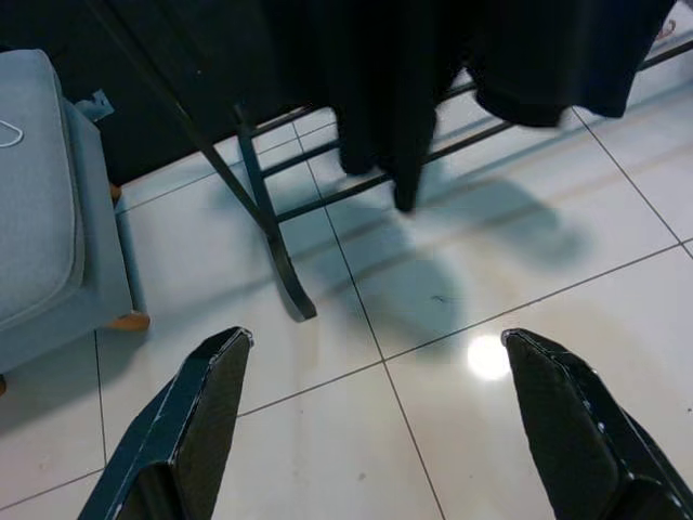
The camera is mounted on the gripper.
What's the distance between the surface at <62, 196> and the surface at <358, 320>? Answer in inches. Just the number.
21.2
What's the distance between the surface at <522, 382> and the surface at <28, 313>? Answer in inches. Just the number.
27.0
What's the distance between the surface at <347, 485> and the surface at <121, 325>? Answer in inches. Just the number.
20.9
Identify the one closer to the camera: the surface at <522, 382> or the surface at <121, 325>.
surface at <522, 382>
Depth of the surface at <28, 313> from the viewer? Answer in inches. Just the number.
23.5
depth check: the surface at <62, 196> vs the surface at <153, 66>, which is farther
surface at <62, 196>
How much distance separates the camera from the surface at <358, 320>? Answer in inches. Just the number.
33.5
